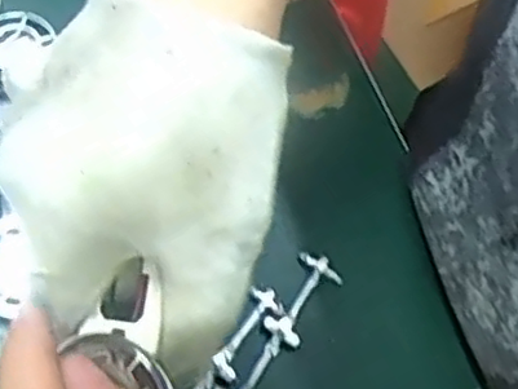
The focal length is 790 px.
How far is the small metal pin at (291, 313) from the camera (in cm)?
31.3
